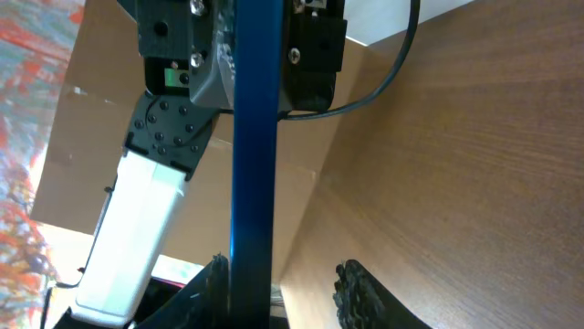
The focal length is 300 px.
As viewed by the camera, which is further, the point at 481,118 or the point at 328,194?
the point at 328,194

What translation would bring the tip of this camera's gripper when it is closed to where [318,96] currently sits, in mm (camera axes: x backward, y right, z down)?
(-65, 16, -71)

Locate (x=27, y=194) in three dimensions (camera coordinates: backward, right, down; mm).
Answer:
(-2027, -1809, 213)

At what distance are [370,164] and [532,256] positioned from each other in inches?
14.50

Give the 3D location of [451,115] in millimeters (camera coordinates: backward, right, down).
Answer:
(-448, 246, -73)

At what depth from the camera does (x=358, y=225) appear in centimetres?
60.8

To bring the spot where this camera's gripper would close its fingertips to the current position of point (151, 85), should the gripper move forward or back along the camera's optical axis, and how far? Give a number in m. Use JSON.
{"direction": "forward", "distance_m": 0.061}

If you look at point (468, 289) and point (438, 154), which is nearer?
point (468, 289)

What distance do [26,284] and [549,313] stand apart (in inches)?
115.54

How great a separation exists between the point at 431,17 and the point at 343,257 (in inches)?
20.33

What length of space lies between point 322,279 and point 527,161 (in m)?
0.487

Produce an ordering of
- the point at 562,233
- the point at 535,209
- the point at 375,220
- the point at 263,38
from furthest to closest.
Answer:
the point at 375,220 → the point at 535,209 → the point at 562,233 → the point at 263,38

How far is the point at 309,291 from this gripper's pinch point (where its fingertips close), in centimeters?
68.9

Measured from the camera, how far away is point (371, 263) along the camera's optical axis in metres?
0.520

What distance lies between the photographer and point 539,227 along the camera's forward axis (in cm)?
28.5

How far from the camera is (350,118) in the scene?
822 millimetres

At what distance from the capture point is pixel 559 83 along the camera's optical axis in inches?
12.15

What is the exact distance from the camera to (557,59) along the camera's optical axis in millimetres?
320

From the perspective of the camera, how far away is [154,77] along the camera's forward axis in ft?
0.505

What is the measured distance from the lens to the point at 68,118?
76.8 centimetres

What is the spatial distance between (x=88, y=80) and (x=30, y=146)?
1735 millimetres

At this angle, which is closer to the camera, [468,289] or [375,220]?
[468,289]

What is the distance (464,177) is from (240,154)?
402mm

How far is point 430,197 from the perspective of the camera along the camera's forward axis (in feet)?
1.430

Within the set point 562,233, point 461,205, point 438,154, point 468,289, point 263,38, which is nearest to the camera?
point 263,38

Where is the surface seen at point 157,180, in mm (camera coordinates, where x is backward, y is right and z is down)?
(-249, -111, 14)

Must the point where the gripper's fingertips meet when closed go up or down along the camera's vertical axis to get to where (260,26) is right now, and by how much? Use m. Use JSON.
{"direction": "up", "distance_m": 0.065}
